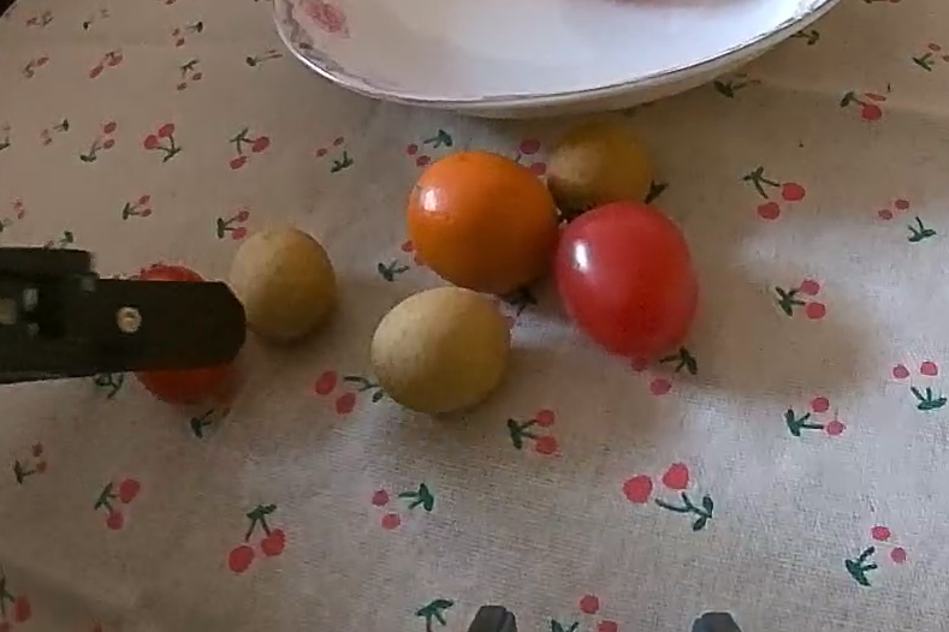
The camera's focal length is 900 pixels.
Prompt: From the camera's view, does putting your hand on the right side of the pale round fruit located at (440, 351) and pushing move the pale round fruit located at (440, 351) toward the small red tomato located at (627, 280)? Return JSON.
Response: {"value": "no"}

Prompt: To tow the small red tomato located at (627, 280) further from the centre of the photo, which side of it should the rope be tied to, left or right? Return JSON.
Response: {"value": "right"}

